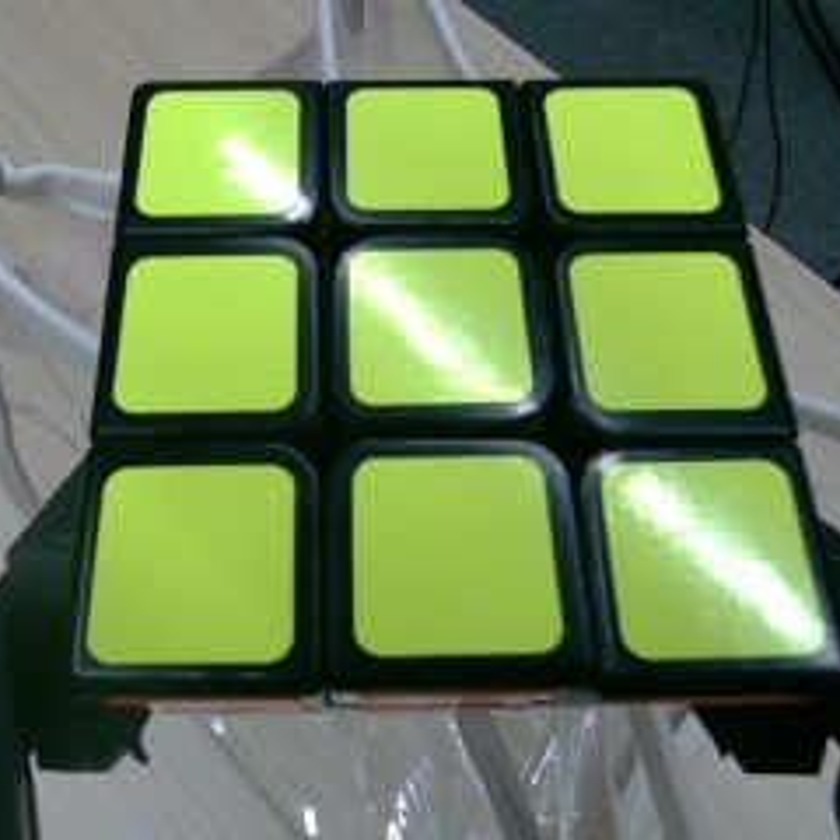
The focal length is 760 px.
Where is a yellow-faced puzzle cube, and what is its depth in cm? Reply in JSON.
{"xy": [432, 376], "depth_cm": 7.4}
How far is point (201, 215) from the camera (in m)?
0.081
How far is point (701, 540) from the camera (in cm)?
6.7
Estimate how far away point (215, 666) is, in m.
0.063
